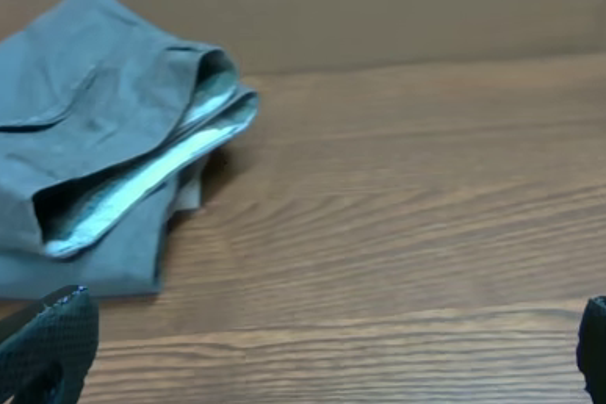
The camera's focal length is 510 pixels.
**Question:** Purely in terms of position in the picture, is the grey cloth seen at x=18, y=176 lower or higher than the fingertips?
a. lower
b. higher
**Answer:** b

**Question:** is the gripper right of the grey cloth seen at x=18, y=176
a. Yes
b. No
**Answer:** a

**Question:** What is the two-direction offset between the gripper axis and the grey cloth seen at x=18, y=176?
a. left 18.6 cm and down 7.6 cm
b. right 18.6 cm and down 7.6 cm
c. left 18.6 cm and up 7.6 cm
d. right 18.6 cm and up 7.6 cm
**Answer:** a

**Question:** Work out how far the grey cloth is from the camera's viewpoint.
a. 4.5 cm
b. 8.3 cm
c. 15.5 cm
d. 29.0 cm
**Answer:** d

